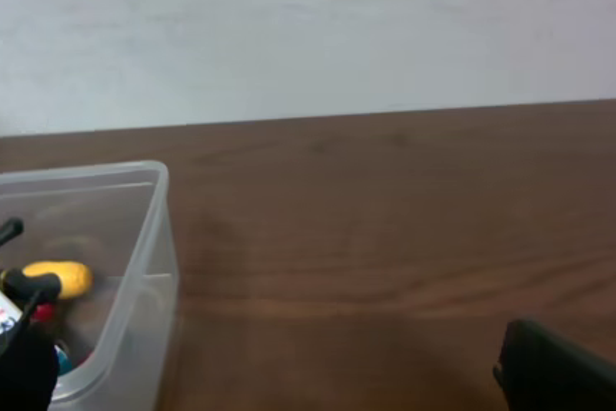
Right now, the box at column 92, row 209 is 11.2 in from the gripper tips.
